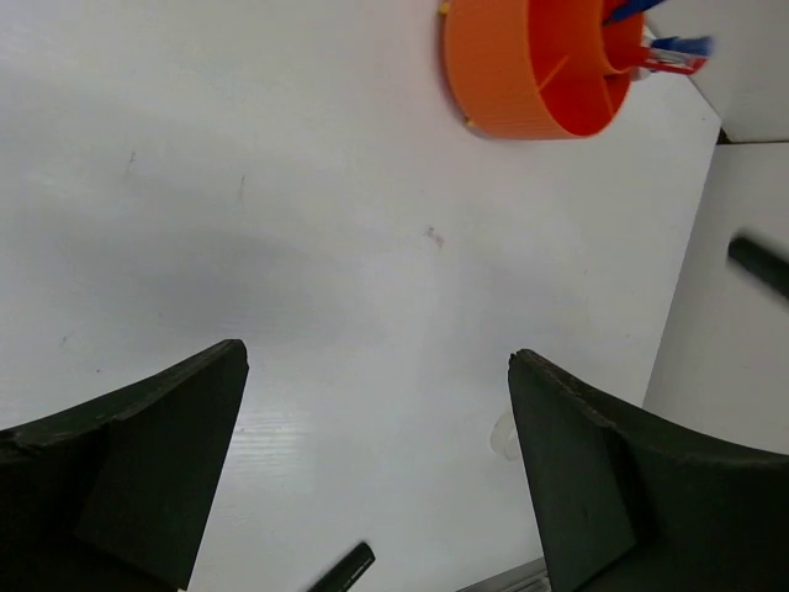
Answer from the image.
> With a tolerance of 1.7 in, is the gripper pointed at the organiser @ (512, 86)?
Nope
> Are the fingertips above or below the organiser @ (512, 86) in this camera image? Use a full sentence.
In the camera image, the fingertips are below the organiser @ (512, 86).
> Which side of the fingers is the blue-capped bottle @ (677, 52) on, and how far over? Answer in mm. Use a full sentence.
I need to move sideways to line up with the blue-capped bottle @ (677, 52), and the move is 200 mm to the right.
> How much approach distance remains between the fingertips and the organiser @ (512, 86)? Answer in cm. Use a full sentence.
The organiser @ (512, 86) lies ahead of the gripper tips, along the gripper axis, by 24.4 cm.
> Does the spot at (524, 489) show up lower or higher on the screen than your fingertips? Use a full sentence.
The spot at (524, 489) is lower in the image.
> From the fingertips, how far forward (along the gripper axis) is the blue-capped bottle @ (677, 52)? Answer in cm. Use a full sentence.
In the pointing direction, the distance still to close between the jaws and the blue-capped bottle @ (677, 52) is 26.4 cm.
